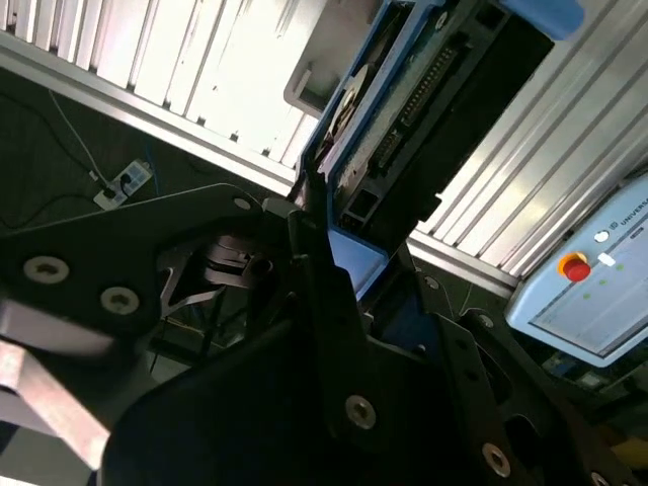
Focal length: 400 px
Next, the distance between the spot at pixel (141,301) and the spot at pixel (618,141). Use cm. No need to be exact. 56
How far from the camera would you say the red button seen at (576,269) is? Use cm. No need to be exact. 50
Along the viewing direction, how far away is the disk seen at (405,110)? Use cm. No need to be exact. 11
